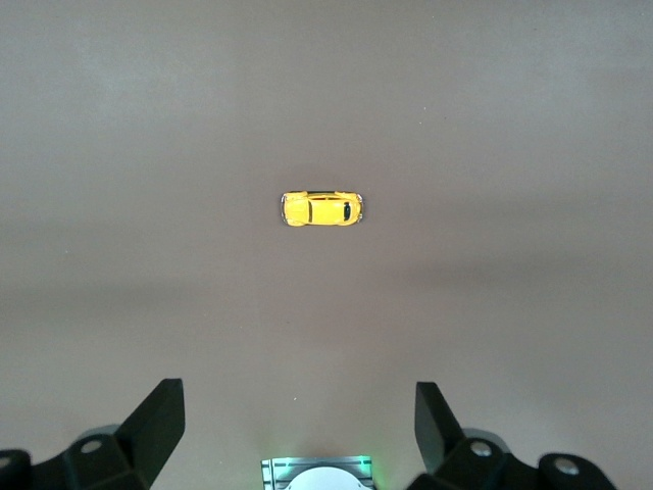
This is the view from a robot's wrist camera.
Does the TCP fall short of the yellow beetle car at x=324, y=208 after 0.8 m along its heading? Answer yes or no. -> No.
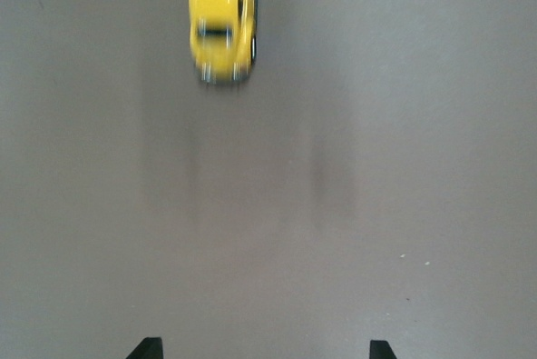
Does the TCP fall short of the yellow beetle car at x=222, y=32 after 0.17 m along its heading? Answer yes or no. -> No.
